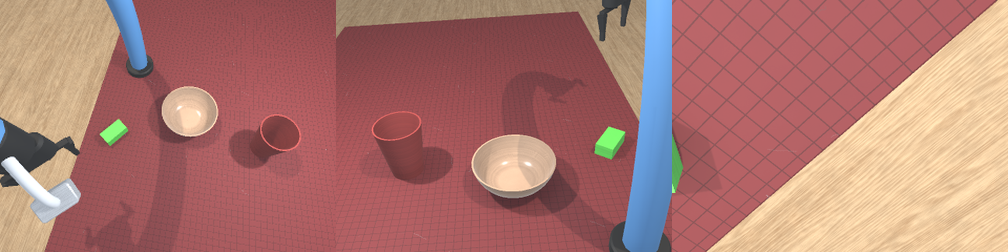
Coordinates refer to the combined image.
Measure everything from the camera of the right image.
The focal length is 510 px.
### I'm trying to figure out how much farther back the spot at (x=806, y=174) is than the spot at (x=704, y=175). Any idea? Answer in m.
approximately 0.99 m

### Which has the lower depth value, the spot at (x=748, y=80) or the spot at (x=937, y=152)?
the spot at (x=748, y=80)

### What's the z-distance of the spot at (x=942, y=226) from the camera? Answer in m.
approximately 1.42 m

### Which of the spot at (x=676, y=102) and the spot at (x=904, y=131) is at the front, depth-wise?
the spot at (x=676, y=102)

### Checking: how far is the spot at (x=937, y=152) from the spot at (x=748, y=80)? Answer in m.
approximately 1.06 m

